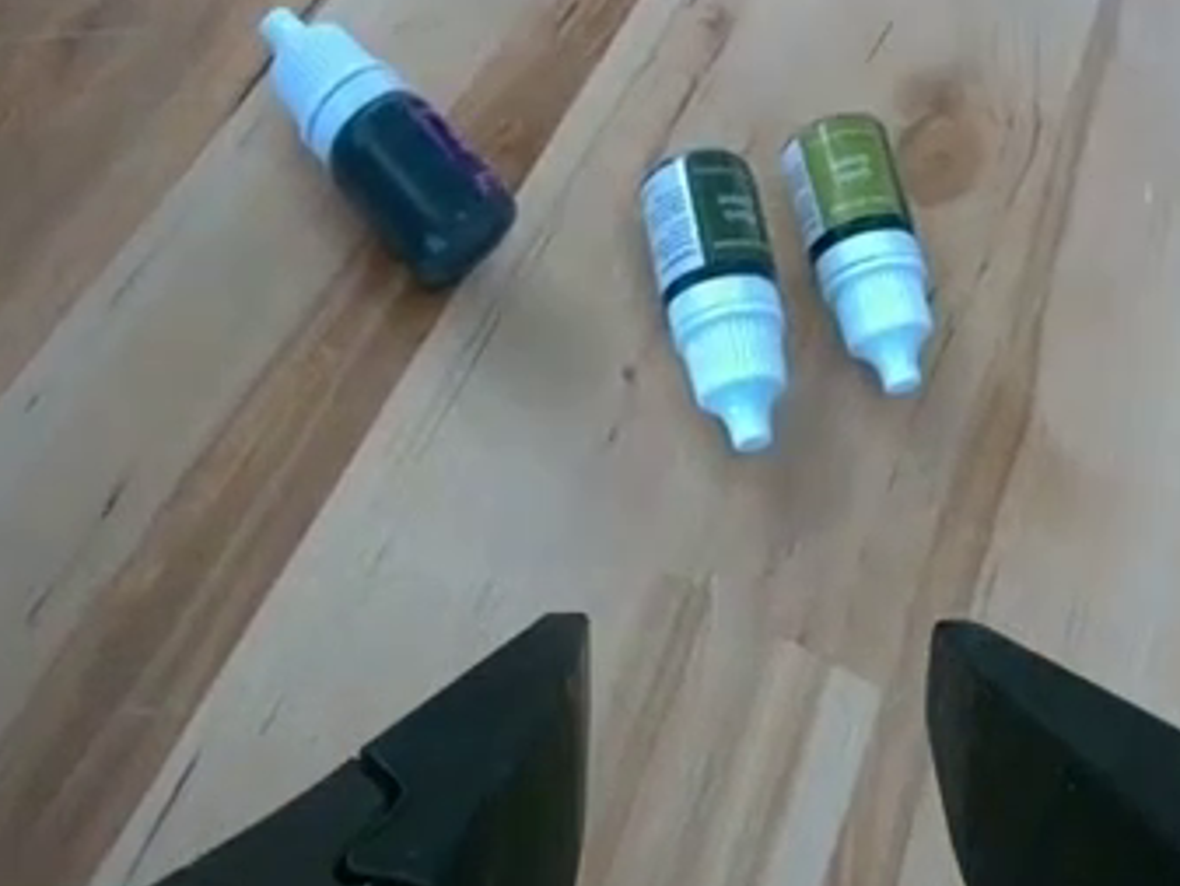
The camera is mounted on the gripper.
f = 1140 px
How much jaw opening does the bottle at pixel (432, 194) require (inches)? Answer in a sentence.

The breadth of the bottle at pixel (432, 194) is about 0.7 in.

